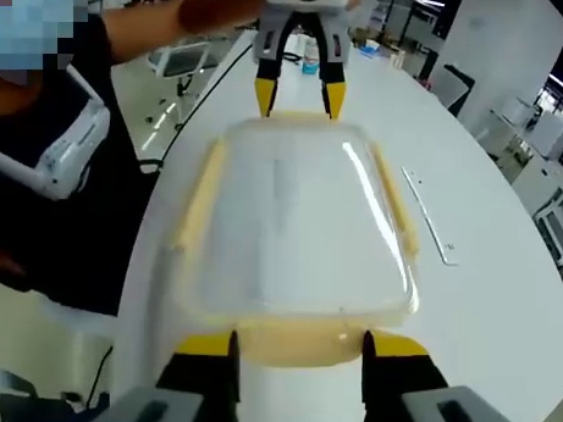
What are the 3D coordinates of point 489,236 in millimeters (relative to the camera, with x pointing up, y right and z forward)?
(-59, 534, 506)

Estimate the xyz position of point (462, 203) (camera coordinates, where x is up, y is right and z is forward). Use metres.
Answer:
(0.027, 0.483, 0.571)

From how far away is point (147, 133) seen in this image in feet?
5.642

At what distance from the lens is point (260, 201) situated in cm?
19.2

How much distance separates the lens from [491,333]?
1.079 feet

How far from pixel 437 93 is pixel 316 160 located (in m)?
1.996

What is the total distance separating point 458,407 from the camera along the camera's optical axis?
40mm

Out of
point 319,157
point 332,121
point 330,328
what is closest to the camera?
point 330,328

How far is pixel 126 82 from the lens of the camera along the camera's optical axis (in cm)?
233.1

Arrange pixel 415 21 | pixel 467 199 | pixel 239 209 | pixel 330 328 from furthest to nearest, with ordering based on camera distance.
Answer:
pixel 415 21
pixel 467 199
pixel 239 209
pixel 330 328

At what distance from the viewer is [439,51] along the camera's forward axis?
2570 mm

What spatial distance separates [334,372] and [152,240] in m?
0.334

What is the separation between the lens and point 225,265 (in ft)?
0.509

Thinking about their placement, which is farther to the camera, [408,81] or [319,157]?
[408,81]

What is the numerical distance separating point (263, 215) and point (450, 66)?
300.2 centimetres

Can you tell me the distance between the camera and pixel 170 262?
35.8 cm

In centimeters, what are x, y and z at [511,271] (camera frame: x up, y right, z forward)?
(-14.5, 57.0, 43.9)

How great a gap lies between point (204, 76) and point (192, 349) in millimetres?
2671

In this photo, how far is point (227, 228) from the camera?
0.177m

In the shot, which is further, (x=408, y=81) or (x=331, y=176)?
(x=408, y=81)

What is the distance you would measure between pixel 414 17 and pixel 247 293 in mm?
7011

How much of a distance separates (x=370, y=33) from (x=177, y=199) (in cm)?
711.1
